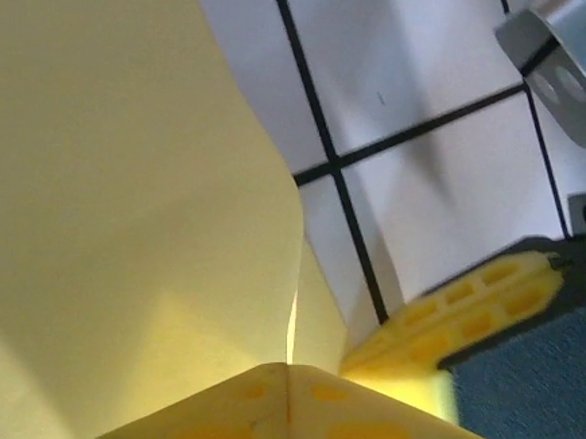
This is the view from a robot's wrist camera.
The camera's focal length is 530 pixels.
### Report the depth value at the spot at pixel <381, 291>. Measure in mm. No need to be exact. Leave out the unit.
158

### Give the pixel coordinates of the sheet.
<49, 142>

